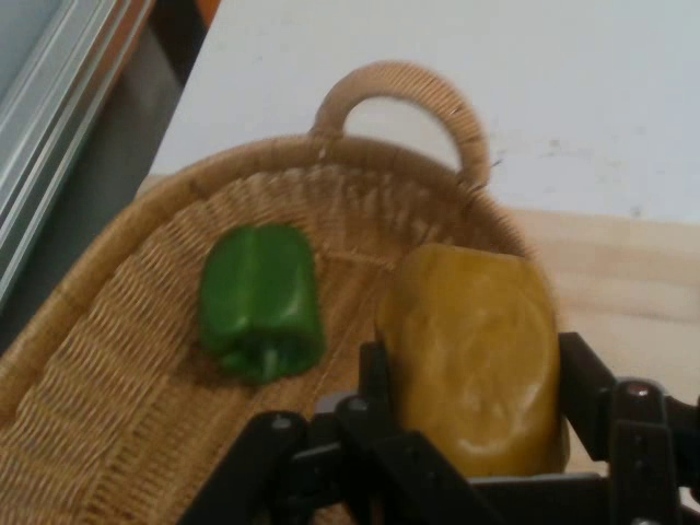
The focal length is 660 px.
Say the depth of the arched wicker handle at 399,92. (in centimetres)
Roughly 34.8 centimetres.
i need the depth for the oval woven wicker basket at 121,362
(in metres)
Roughly 0.380 metres.
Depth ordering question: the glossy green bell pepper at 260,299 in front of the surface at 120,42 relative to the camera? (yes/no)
Yes.
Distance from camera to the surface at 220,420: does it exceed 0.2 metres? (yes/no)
Yes.
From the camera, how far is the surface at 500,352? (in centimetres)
Roughly 15.8 centimetres.
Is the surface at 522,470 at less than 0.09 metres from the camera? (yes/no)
No.
